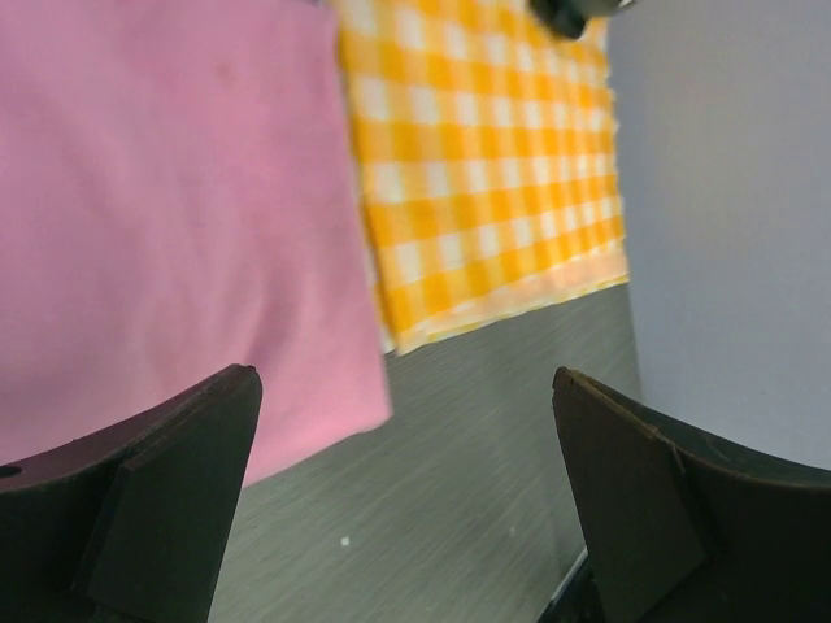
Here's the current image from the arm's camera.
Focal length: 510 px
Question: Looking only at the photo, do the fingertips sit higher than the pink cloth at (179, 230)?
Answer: No.

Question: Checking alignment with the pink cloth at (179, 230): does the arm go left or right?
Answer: Left, judging by the image.

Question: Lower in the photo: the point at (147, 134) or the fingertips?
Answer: In the photo, the fingertips appear lower than the point at (147, 134).

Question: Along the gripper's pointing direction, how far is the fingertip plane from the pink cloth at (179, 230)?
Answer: 2.9 inches or so.

